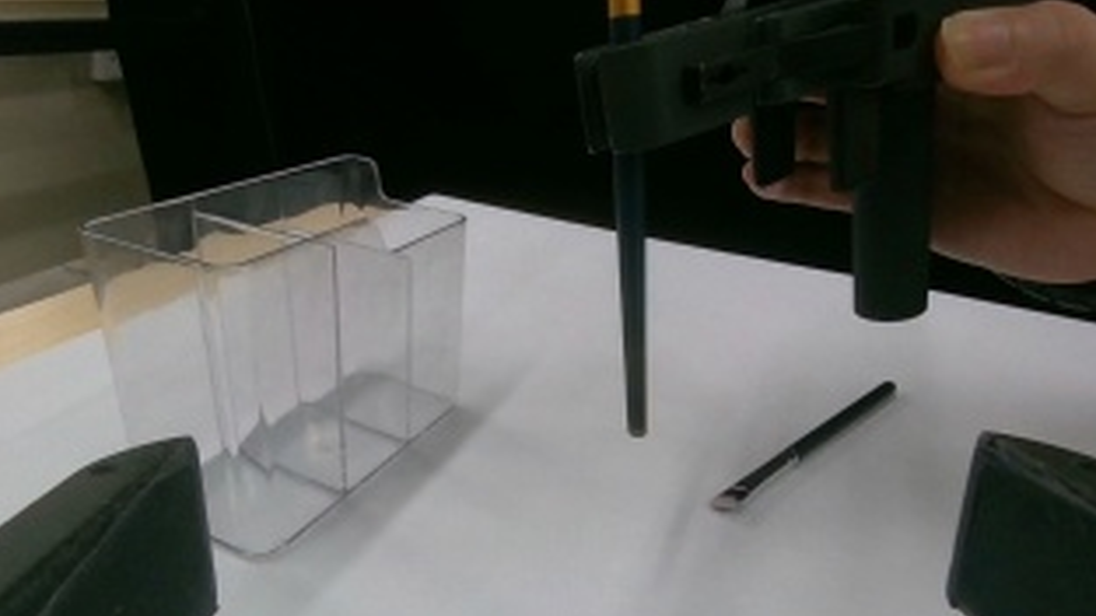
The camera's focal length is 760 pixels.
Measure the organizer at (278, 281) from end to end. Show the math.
Actual size ≈ 12.9 cm
Opposite edges: (119, 401), (458, 316)
Size in pixels = √((458 − 119)² + (401 − 316)²) = 349 px
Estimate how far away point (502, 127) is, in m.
0.98
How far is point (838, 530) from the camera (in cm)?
28.1
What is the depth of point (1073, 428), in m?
0.36
